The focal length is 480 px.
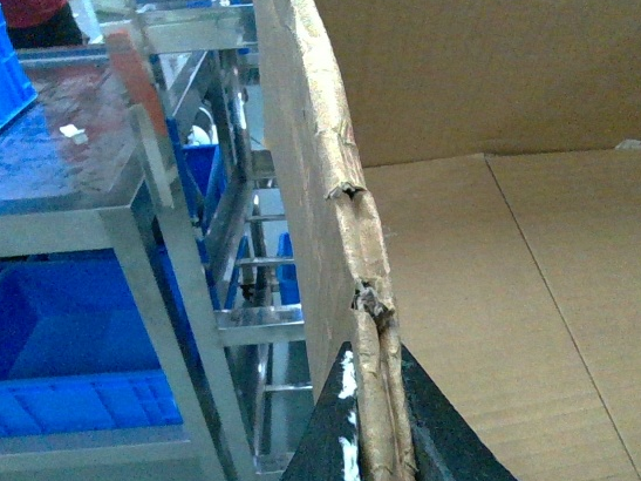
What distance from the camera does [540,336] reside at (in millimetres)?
285

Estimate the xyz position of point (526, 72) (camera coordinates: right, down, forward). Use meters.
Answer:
(0.131, -0.107, 0.299)

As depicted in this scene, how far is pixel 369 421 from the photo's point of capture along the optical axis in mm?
74

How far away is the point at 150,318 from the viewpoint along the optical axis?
0.63 meters

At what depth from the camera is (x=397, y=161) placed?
0.36m

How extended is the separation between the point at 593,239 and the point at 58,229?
1.814 ft

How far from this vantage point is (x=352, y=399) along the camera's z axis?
75mm

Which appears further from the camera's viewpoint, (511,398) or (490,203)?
(490,203)

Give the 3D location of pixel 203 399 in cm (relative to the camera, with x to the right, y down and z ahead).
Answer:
(-18.4, 25.1, 74.1)

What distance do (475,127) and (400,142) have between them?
5.5 centimetres

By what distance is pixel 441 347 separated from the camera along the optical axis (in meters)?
0.28

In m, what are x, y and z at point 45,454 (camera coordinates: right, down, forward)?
(-0.471, 0.367, 0.805)

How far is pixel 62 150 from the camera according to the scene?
0.71 metres

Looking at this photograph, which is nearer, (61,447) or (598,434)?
(598,434)

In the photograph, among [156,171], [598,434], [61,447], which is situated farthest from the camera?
[61,447]

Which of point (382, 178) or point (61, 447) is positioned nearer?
point (382, 178)

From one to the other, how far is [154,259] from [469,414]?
1.464ft

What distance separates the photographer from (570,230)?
33.2 cm

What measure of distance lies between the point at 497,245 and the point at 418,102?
11.1 centimetres

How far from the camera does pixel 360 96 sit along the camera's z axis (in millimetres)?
299

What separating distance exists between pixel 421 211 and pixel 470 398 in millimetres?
133

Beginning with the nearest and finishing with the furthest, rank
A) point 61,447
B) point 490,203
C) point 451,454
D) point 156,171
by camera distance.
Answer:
point 451,454 → point 490,203 → point 156,171 → point 61,447
